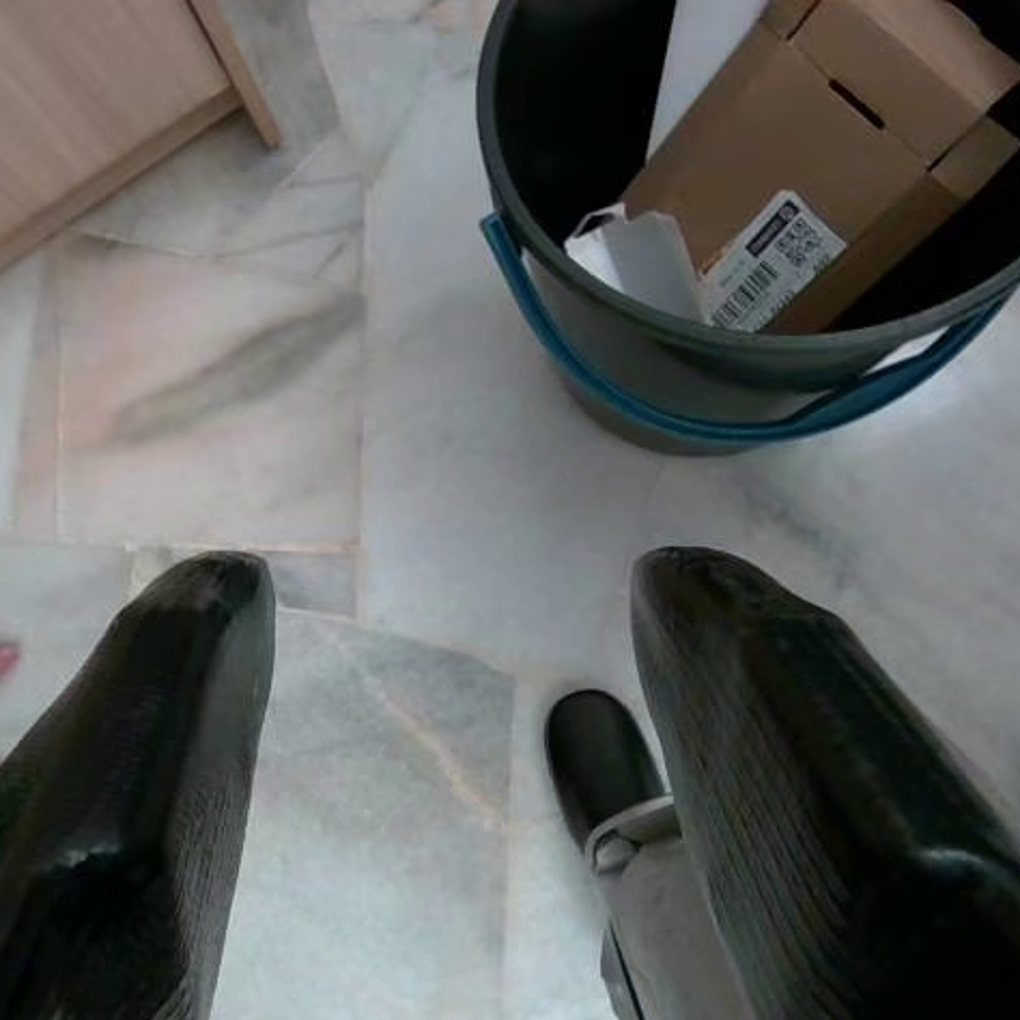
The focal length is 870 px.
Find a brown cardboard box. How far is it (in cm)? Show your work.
Location: (842, 134)
Edges: (732, 57), (917, 243)
Size in pixels = √((917 - 732)² + (243 - 57)²) = 262 px
Actual size ≈ 15.3 cm
Depth = focal length × actual size / size in pixels = 870 × 15.3 / 262 = 50.8 cm
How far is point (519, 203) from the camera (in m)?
0.420
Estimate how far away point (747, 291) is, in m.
0.540
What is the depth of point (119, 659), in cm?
6.9
